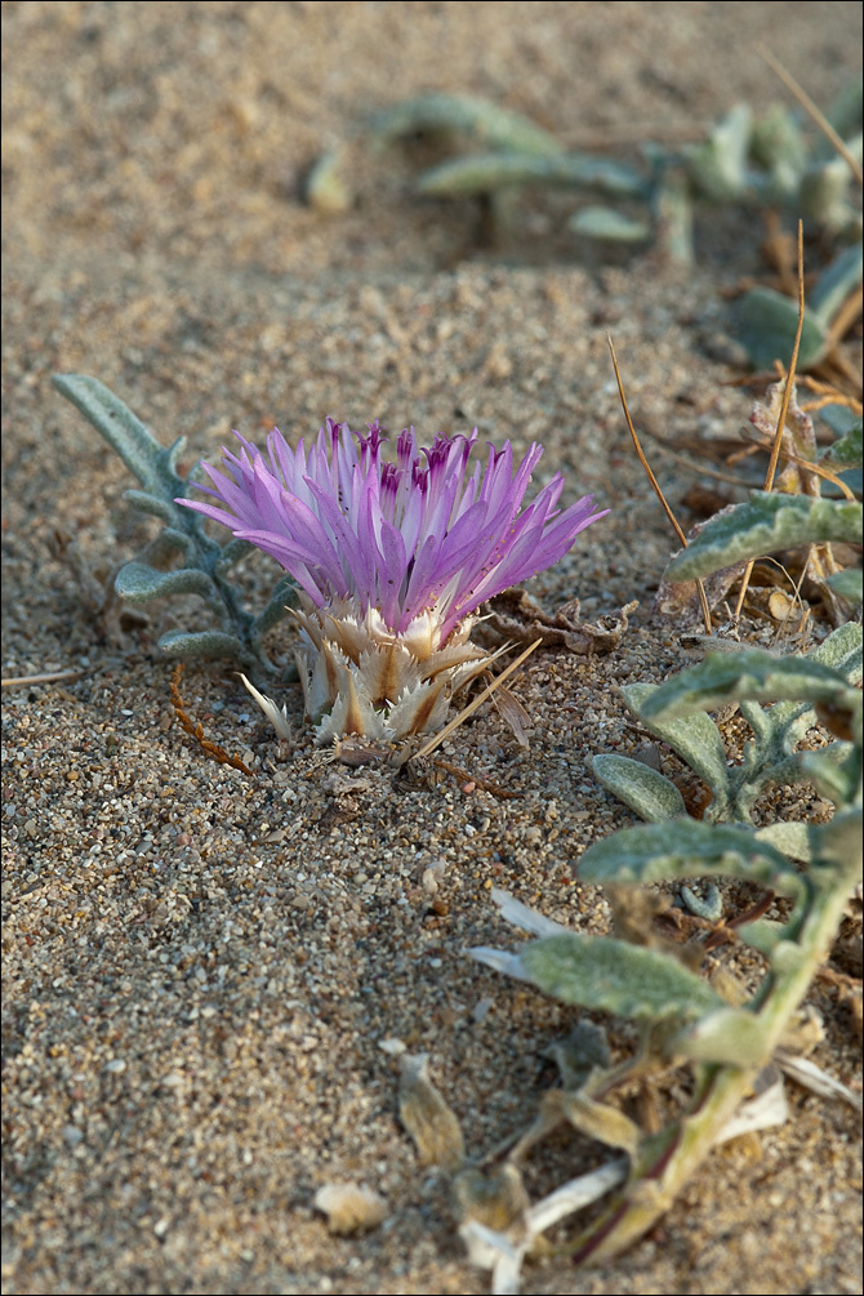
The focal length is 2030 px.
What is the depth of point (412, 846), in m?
0.237
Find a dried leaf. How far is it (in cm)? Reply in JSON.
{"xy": [428, 1116], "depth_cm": 21.1}
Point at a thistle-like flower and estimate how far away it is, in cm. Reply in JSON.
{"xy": [388, 559], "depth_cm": 23.6}
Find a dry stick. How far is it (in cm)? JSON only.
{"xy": [782, 423], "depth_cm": 26.0}
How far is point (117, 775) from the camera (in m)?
0.250
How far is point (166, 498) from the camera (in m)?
0.275
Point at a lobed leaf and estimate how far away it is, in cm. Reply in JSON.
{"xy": [529, 174], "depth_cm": 37.0}
